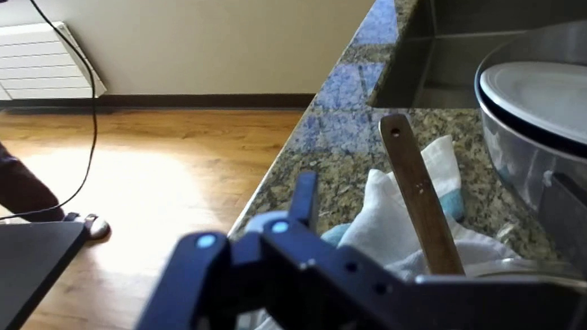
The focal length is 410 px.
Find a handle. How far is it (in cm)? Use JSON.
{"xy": [396, 131], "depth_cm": 31.1}
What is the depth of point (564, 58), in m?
0.371
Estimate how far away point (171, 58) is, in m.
2.438
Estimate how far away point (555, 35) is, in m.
0.365
